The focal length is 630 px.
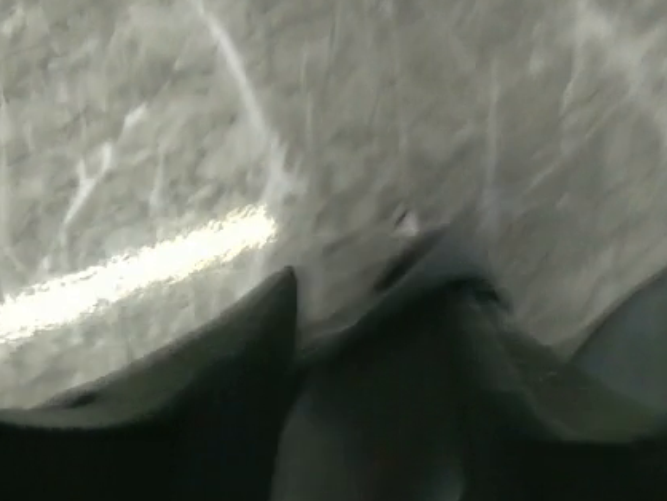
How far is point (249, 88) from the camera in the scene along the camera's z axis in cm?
19.0

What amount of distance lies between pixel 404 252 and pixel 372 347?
0.099ft

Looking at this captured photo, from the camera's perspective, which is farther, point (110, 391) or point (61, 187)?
point (61, 187)

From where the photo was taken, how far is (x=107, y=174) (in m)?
0.191

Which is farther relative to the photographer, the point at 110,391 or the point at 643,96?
the point at 643,96

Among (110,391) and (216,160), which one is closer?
(110,391)

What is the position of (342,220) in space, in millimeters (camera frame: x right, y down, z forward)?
(3, -9, 192)

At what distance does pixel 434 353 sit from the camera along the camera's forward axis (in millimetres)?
190

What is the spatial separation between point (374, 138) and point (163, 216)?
6.7 centimetres

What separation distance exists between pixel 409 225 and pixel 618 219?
0.068 metres

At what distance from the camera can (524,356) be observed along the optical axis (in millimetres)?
99

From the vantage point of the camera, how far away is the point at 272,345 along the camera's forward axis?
0.343ft

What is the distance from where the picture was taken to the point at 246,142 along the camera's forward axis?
19.1 cm

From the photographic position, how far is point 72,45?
0.190m

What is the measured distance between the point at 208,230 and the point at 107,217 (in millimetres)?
29

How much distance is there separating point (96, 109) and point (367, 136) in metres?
0.081

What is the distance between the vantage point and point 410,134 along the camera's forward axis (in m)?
0.191

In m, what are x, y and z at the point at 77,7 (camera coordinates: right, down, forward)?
(-0.076, -0.073, 0.189)

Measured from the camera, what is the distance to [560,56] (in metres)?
0.190

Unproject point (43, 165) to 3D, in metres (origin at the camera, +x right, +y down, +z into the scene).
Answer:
(-0.085, -0.025, 0.191)

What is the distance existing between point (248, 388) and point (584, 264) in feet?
0.449
